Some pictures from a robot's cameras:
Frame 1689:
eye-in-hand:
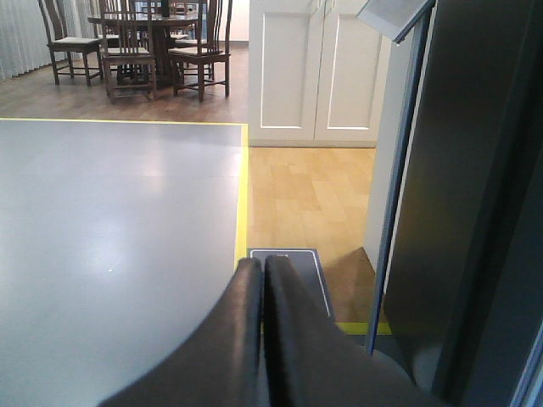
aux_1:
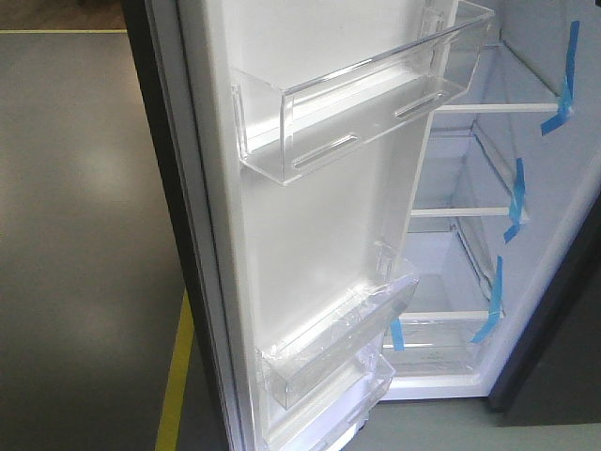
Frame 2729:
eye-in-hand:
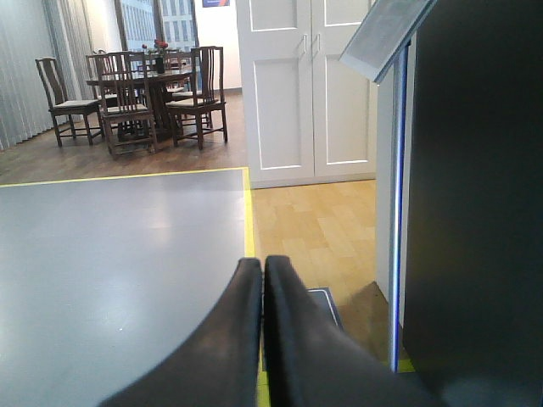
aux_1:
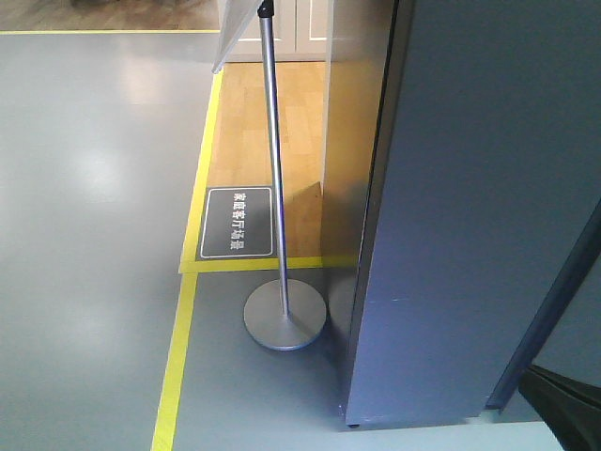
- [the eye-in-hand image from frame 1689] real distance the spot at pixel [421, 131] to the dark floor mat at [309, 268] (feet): 2.4
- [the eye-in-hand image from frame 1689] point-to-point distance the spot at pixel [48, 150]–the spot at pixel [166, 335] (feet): 6.5
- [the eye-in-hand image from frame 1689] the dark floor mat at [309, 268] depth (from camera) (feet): 5.4
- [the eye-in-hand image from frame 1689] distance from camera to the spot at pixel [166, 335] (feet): 4.4
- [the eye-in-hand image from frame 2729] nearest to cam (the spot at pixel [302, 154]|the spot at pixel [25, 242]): spot at pixel [25, 242]
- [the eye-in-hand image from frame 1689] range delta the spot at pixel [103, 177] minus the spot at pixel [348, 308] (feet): 3.0
